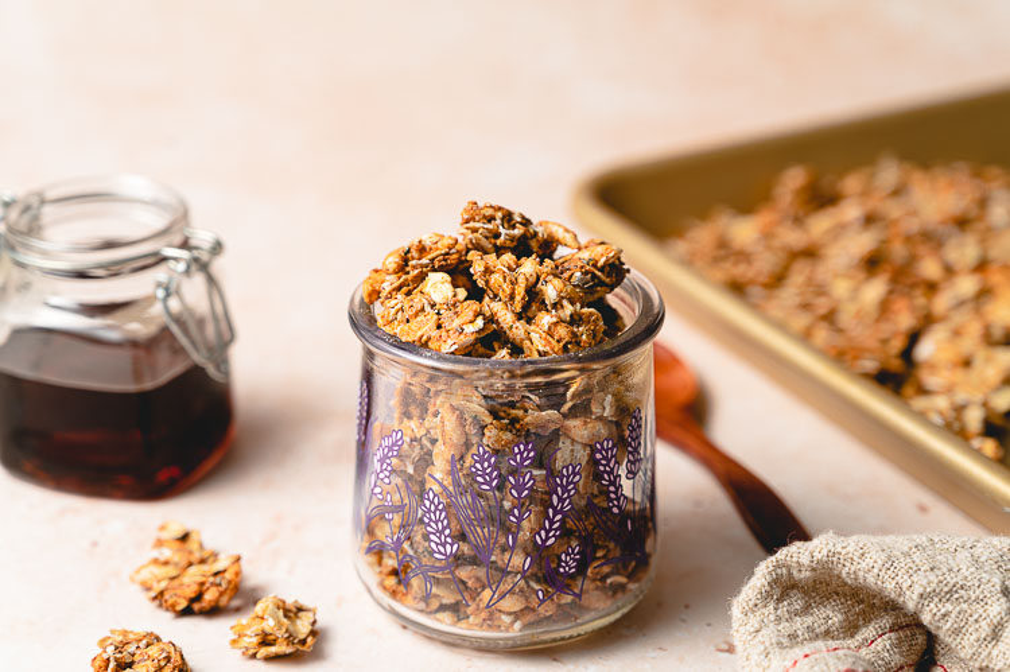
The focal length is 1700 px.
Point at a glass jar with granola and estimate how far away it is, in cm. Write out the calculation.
Location: (504, 434)
Opposite edges: (504, 212), (508, 644)
Size in pixels = √((508 − 504)² + (644 − 212)²) = 432 px
Real size ≈ 10.2 cm
Distance = focal length × real size / size in pixels = 1700 × 10.2 / 432 = 40.1 cm
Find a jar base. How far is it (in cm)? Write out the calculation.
Location: (505, 637)
Opposite edges: (379, 605), (643, 597)
Size in pixels = √((643 − 379)² + (605 − 597)²) = 264 px
Real size ≈ 6.4 cm
Distance = focal length × real size / size in pixels = 1700 × 6.4 / 264 = 41.2 cm
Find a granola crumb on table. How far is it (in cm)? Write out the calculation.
Location: (187, 573)
Opposite edges: (148, 560), (237, 590)
Size in pixels = √((237 − 148)² + (590 − 560)²) = 94 px
Real size ≈ 2.4 cm
Distance = focal length × real size / size in pixels = 1700 × 2.4 / 94 = 43.4 cm
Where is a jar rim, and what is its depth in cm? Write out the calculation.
Location: (531, 365)
Opposite edges: (366, 346), (660, 325)
Size in pixels = √((660 − 366)² + (346 − 325)²) = 295 px
Real size ≈ 6.9 cm
Distance = focal length × real size / size in pixels = 1700 × 6.9 / 295 = 39.8 cm
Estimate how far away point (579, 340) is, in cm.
39.1
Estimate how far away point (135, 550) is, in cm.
46.0
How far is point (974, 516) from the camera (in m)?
0.471
